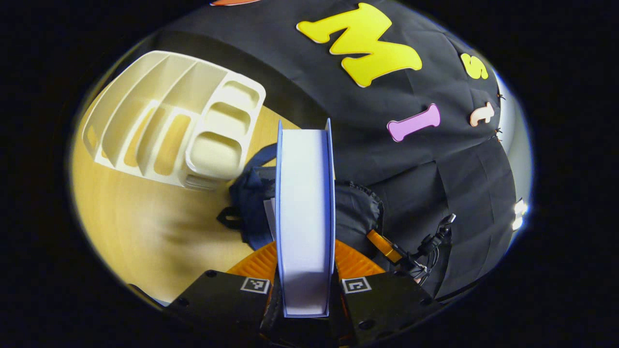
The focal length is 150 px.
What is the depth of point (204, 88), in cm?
22.1
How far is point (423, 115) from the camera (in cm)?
45.6
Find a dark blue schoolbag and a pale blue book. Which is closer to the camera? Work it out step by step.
Dark blue schoolbag: pixel (247, 198), depth ≈ 34.7 cm
Pale blue book: pixel (304, 218), depth ≈ 10.6 cm
Compare the depths: 10.6 < 34.7
Closer: pale blue book
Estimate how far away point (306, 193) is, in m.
0.11
